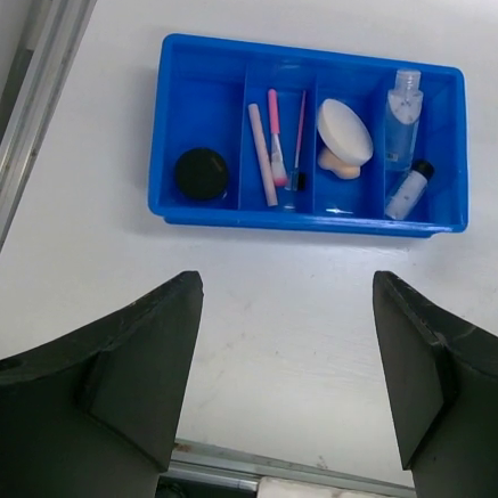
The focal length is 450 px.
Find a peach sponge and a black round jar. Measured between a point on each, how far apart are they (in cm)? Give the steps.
Peach sponge: at (333, 163), depth ≈ 53.5 cm
Black round jar: at (201, 173), depth ≈ 50.9 cm
Gap across the image ≈ 15.3 cm
Depth gap = 53.5 − 50.9 = 2.6 cm
Total distance = √(gap across the image² + depth gap²) = √(15.3² + 2.6²) = 15.5 cm
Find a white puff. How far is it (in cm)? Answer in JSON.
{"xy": [344, 131], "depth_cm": 52.7}
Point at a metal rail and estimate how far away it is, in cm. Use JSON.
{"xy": [14, 156], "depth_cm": 53.7}
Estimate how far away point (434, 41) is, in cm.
62.4
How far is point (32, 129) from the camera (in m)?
0.527
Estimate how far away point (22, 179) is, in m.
0.514
